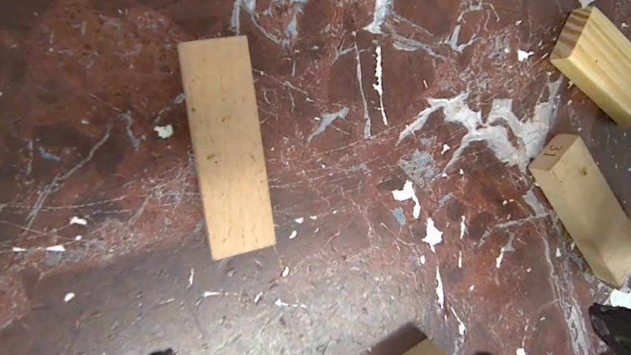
Operator: Tell me if the pale wood block at 571,182 would slide into a 0.067m opening without touching the sides. Reply YES or NO.
Robot: YES
Operator: how long the pale wood block at 571,182 is? Tell me briefly.
Robot: It's 0.079m long.
